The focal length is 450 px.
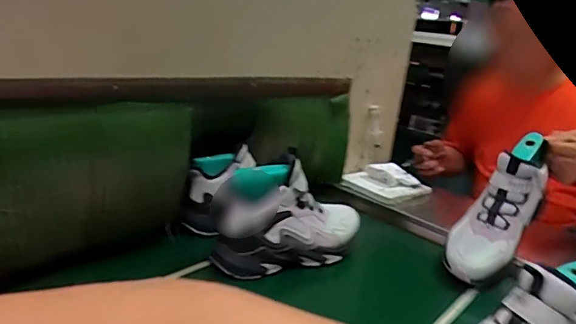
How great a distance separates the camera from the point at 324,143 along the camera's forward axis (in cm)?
92.0

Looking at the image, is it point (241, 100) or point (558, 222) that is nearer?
point (241, 100)

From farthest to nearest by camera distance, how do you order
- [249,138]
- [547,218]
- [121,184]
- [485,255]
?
[547,218] → [249,138] → [485,255] → [121,184]

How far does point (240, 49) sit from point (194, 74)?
0.079m

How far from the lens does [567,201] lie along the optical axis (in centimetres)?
104.3

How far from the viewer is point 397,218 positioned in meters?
0.868

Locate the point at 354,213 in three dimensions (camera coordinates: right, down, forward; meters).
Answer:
(0.117, 0.090, 0.794)

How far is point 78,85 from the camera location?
0.528 meters

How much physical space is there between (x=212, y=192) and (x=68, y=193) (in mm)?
235

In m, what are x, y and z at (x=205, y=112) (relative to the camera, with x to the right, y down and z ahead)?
(-0.122, -0.073, 0.667)

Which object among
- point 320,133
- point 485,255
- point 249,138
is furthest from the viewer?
point 320,133

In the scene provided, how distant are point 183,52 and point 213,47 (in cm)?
6.4

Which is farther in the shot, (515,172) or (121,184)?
(515,172)

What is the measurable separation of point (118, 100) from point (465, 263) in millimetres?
550

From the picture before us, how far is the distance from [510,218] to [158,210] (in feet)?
1.800

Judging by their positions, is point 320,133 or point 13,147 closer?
point 13,147

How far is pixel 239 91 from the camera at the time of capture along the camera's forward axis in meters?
0.710

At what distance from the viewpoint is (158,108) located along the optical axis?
0.622 meters

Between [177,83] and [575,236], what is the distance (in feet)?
3.288

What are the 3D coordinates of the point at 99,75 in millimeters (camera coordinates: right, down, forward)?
(-217, -100, 521)

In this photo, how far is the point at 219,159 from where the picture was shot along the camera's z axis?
75.7 centimetres

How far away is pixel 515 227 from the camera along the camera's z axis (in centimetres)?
71.1

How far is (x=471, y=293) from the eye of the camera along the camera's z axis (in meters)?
0.695
